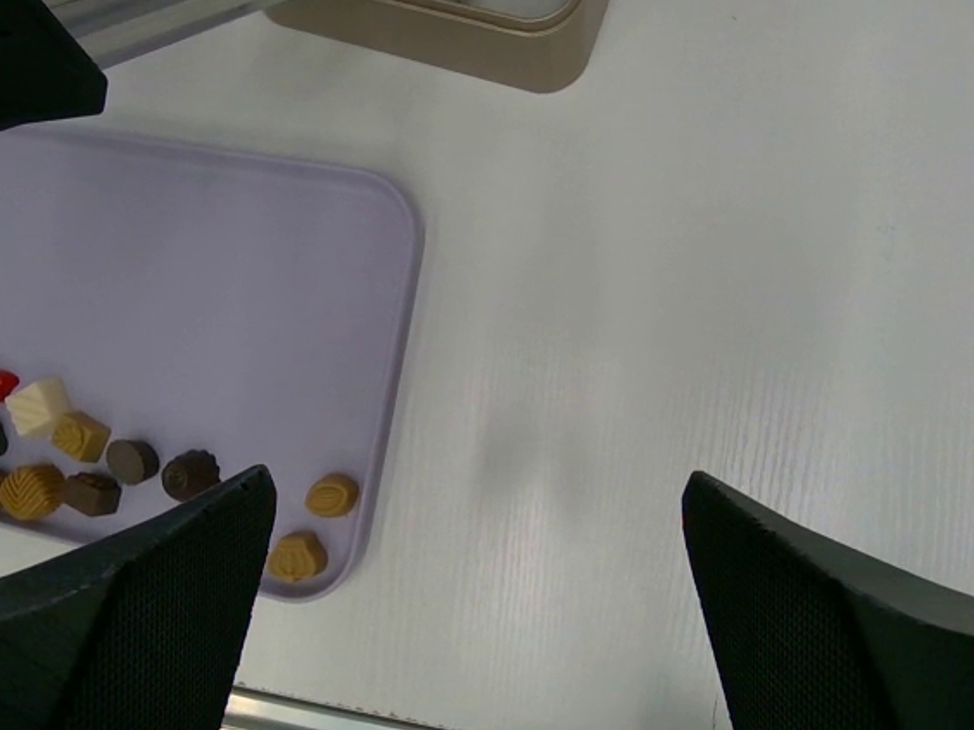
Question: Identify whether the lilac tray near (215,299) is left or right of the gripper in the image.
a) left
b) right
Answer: a

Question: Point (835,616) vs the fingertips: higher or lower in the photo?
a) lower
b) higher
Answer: a

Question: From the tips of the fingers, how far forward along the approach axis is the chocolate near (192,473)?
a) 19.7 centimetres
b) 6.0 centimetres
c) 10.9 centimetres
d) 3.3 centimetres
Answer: c

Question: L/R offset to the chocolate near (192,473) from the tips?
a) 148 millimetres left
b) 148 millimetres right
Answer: a

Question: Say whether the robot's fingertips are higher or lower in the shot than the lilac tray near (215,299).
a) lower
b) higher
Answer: a

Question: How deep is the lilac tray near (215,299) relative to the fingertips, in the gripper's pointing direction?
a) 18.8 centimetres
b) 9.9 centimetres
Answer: a

